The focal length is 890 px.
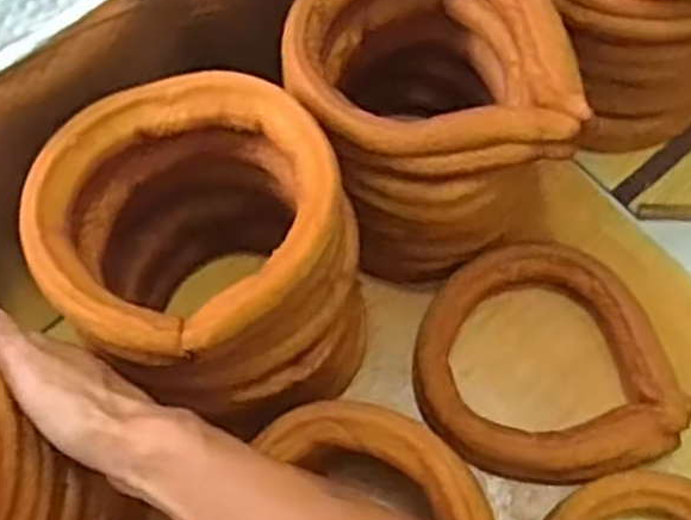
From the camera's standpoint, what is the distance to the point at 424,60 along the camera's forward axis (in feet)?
2.522

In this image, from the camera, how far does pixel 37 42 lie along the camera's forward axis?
21.23 inches

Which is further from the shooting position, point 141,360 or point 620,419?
point 620,419

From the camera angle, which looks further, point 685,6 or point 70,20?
point 685,6

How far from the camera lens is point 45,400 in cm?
46.2

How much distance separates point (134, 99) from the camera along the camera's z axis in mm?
584

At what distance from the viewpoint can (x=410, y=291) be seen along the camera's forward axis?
30.71 inches

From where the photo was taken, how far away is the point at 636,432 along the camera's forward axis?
2.215ft

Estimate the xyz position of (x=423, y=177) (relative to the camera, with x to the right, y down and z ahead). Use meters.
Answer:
(0.054, -0.057, 0.612)

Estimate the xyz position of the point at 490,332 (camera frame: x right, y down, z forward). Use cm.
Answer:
(12.8, 6.4, 78.3)

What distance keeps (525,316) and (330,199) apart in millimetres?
310

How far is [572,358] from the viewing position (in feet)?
2.466

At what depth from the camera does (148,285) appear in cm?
74.5

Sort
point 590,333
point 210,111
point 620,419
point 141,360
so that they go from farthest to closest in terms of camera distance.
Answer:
point 590,333, point 620,419, point 210,111, point 141,360

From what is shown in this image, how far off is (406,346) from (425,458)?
0.208 metres

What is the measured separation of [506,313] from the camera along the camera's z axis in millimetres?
790

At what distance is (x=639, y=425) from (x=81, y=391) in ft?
1.380

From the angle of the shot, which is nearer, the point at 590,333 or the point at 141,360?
the point at 141,360

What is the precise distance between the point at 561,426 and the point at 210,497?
373mm

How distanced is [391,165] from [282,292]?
138 millimetres

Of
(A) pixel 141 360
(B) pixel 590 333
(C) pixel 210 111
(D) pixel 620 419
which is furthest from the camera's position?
(B) pixel 590 333

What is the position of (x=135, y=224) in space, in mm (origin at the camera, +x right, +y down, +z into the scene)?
(-164, -27, 692)
